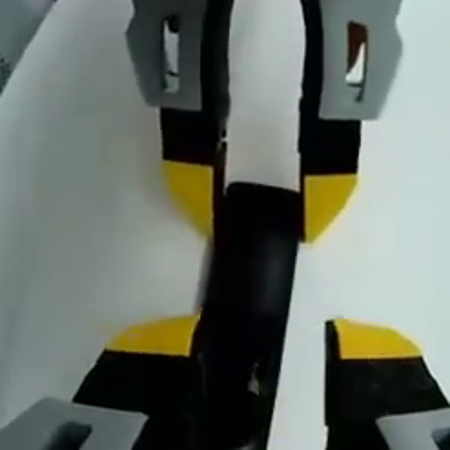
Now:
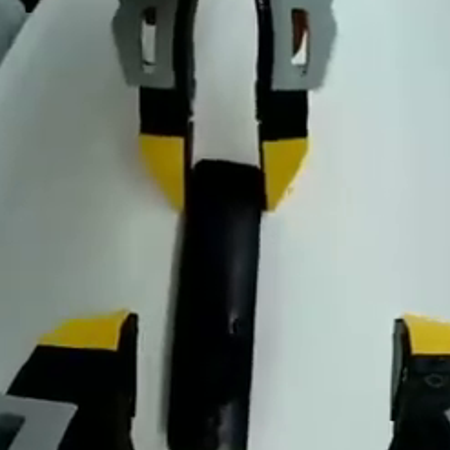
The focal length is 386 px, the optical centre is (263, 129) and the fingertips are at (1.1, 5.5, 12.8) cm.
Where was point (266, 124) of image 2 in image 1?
[310, 159]
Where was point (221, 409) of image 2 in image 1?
out of view
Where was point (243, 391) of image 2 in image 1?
[262, 434]
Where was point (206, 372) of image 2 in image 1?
[225, 412]
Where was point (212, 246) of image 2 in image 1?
[241, 278]
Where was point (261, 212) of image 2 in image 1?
[297, 243]
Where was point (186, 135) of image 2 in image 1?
[216, 162]
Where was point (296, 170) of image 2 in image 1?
[341, 206]
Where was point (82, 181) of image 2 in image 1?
[103, 200]
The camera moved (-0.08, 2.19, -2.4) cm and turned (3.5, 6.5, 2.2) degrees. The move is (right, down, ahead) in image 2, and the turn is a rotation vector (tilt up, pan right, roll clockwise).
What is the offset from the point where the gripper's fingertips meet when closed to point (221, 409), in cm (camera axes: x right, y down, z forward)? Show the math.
In image 1: out of view, so can't triangulate
Depth by eye: about 14.2 cm
Right of the camera: about -1.9 cm
Down from the camera: about 12.8 cm
From the fingertips = (right, down, depth) - fingertips = (-1.9, 12.8, 14.2) - (1.1, 5.5, 12.8) = (-3.0, 7.3, 1.4) cm
Between the fingers? no
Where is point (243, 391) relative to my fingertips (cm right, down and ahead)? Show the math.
In image 1: (262, 434)
Lens distortion: too large to triangulate
Depth by eye: about 15.0 cm
Right of the camera: about -0.9 cm
Down from the camera: about 12.2 cm
From the fingertips = (right, down, depth) - fingertips = (-0.9, 12.2, 15.0) - (1.1, 5.5, 12.8) = (-2.0, 6.7, 2.2) cm
Between the fingers? no
